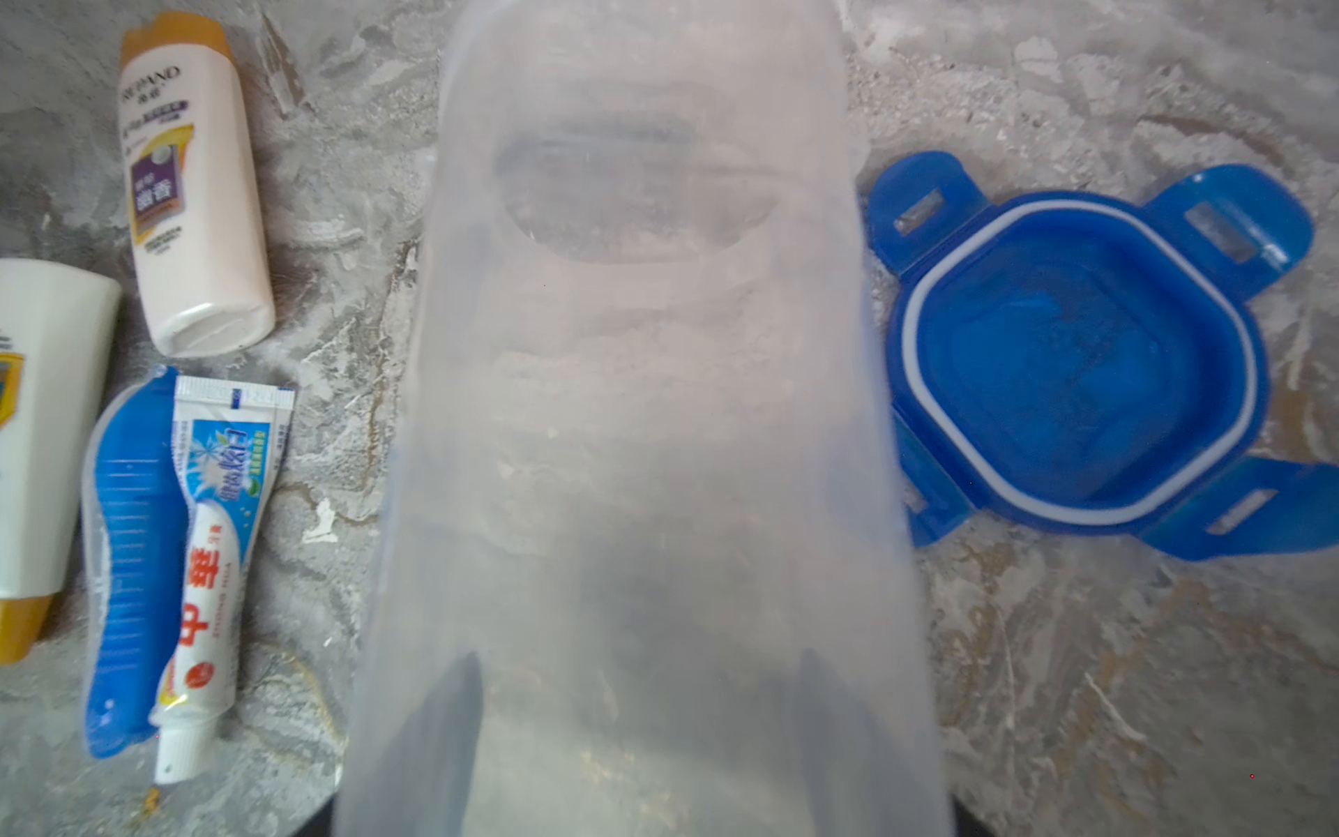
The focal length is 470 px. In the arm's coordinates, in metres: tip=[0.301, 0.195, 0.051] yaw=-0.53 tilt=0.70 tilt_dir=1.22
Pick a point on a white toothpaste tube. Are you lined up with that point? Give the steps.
White toothpaste tube: pixel (230, 420)
Going straight down, the gripper lands at: (665, 637)
Error right in the picture ≈ -0.142 m
Error up in the picture ≈ 0.060 m
Picture right, in the arm's axes = (cos(yaw), sin(yaw)) = (cos(-0.53), sin(-0.53)) = (0.863, -0.506)
Picture up, in the arm's axes = (-sin(yaw), cos(yaw)) = (0.506, 0.863)
Move = error right * picture right + error up * picture up = -0.142 * (0.863, -0.506) + 0.060 * (0.506, 0.863) = (-0.092, 0.124) m
New position = tip + move = (0.301, 0.195) + (-0.092, 0.124) = (0.209, 0.319) m
Distance to move = sqrt((-0.092)^2 + 0.124^2) = 0.154 m
Lined up (within 0.02 m)? 0.154 >= 0.02, so no
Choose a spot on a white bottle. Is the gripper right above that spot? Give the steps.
White bottle: pixel (197, 234)
Going straight down, the gripper lands at: (665, 637)
Error right in the picture ≈ -0.152 m
Error up in the picture ≈ 0.116 m
Picture right, in the arm's axes = (cos(yaw), sin(yaw)) = (cos(-0.53), sin(-0.53)) = (0.863, -0.506)
Picture up, in the arm's axes = (-sin(yaw), cos(yaw)) = (0.506, 0.863)
Move = error right * picture right + error up * picture up = -0.152 * (0.863, -0.506) + 0.116 * (0.506, 0.863) = (-0.072, 0.177) m
New position = tip + move = (0.301, 0.195) + (-0.072, 0.177) = (0.229, 0.372) m
Distance to move = sqrt((-0.072)^2 + 0.177^2) = 0.191 m
Lined up (within 0.02 m)? 0.191 >= 0.02, so no
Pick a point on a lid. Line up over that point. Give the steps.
Lid: pixel (1081, 373)
Going straight down, the gripper lands at: (665, 637)
Error right in the picture ≈ 0.116 m
Error up in the picture ≈ 0.067 m
Picture right, in the arm's axes = (cos(yaw), sin(yaw)) = (cos(-0.53), sin(-0.53)) = (0.863, -0.506)
Picture up, in the arm's axes = (-sin(yaw), cos(yaw)) = (0.506, 0.863)
Move = error right * picture right + error up * picture up = 0.116 * (0.863, -0.506) + 0.067 * (0.506, 0.863) = (0.134, -0.001) m
New position = tip + move = (0.301, 0.195) + (0.134, -0.001) = (0.435, 0.194) m
Distance to move = sqrt(0.134^2 + (-0.001)^2) = 0.134 m
Lined up before moving (within 0.02 m)? 0.134 >= 0.02, so no
